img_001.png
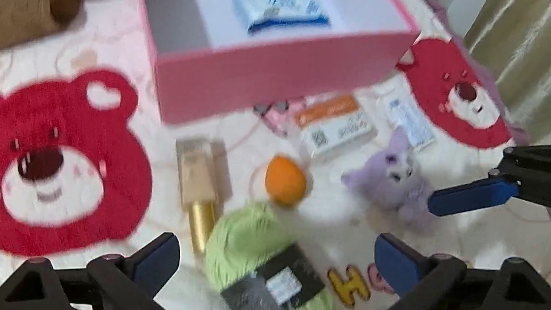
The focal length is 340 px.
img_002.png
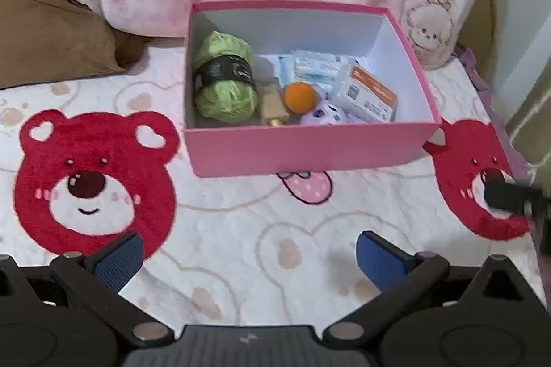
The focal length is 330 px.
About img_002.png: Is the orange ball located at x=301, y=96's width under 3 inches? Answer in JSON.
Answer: {"estimate": true}
